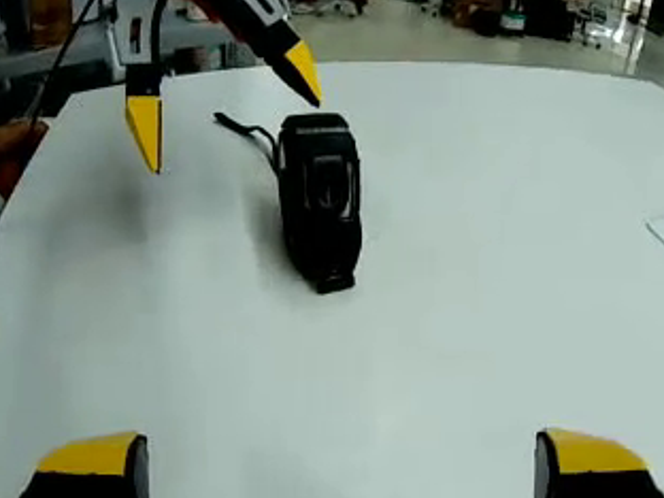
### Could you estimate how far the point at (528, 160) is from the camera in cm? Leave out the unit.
42.9

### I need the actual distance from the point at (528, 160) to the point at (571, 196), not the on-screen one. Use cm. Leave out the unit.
6.9

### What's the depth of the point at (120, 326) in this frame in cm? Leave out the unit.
24.6

